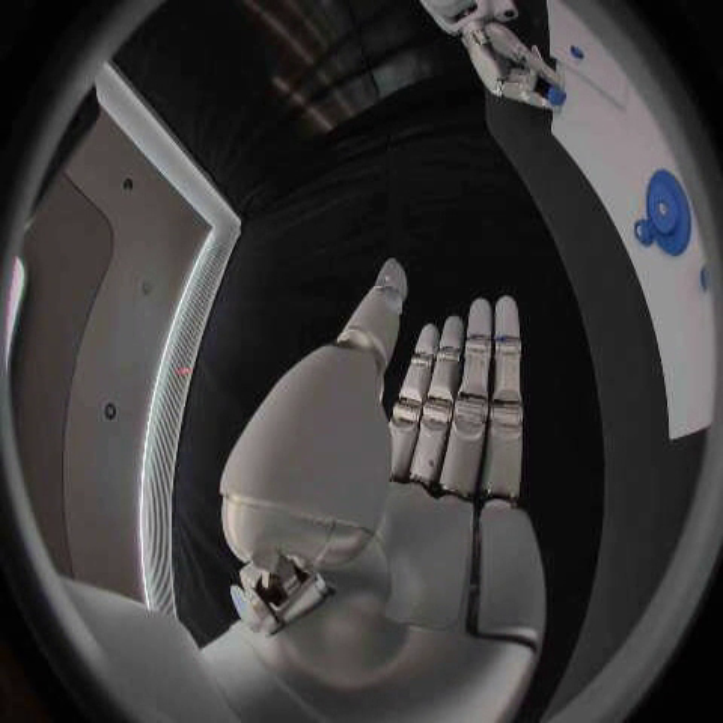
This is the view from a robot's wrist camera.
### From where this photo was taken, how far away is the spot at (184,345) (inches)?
Estimated at 41.8 inches.

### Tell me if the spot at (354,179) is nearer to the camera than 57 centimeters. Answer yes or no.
no

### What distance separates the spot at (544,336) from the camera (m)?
The spot at (544,336) sits about 0.429 meters away.

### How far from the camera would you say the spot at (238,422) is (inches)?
Close to 30.5 inches.

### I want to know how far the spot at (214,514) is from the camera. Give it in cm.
It's about 66.6 centimeters away.

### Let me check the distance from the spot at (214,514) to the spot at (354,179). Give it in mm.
Straight line: 1560 millimeters.

